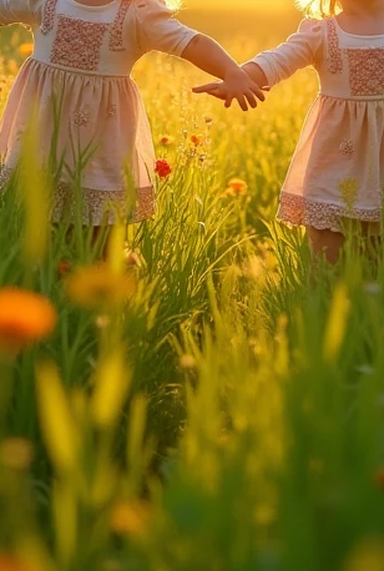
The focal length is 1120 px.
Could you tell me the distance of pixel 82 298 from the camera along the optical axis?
5.23ft

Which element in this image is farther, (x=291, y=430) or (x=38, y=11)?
(x=38, y=11)

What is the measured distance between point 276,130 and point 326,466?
204 inches

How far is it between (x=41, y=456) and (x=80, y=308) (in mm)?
495

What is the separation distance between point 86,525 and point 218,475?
0.23m

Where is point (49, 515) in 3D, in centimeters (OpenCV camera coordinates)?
(-31, 50, 254)

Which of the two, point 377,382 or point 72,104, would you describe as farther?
point 72,104

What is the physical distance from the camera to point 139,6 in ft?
13.9

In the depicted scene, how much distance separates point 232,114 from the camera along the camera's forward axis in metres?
7.23

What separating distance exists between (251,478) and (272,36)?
19.6 m

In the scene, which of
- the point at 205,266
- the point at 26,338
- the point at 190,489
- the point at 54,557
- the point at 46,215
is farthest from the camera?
the point at 205,266

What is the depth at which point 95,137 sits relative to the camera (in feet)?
13.9

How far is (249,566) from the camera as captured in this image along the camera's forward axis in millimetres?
1539

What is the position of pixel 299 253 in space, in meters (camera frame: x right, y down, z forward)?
(0.39, -0.12, 4.07)

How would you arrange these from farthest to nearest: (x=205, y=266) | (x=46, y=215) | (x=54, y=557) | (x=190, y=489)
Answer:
1. (x=205, y=266)
2. (x=46, y=215)
3. (x=54, y=557)
4. (x=190, y=489)

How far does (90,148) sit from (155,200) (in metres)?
0.55

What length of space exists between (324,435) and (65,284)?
4.64 feet

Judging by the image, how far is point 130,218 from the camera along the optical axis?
2.85m

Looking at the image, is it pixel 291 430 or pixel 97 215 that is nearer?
pixel 291 430

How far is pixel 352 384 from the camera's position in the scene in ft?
8.14

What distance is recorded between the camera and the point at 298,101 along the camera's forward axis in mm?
7836

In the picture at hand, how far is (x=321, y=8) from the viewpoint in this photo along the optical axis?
4640 millimetres

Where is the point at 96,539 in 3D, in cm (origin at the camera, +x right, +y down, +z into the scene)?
(-16, 41, 189)
